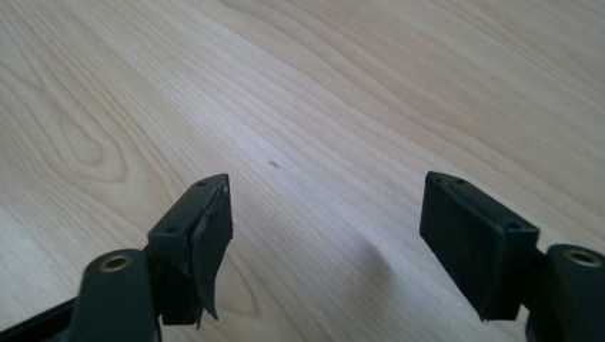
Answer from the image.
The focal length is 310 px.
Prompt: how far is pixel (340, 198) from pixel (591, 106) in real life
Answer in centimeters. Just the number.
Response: 15.9

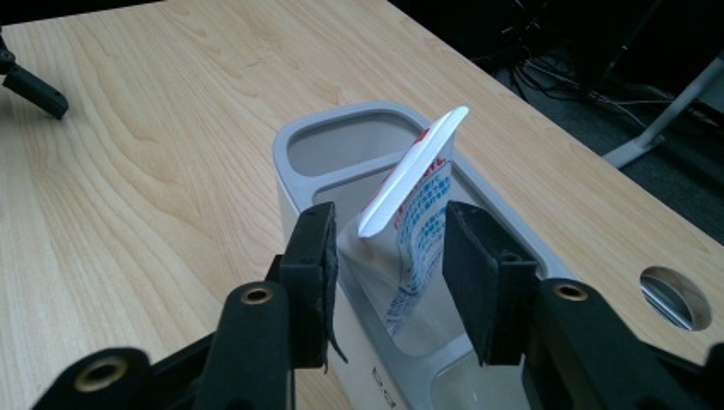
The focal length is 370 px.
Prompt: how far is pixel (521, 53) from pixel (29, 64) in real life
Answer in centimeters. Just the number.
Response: 187.8

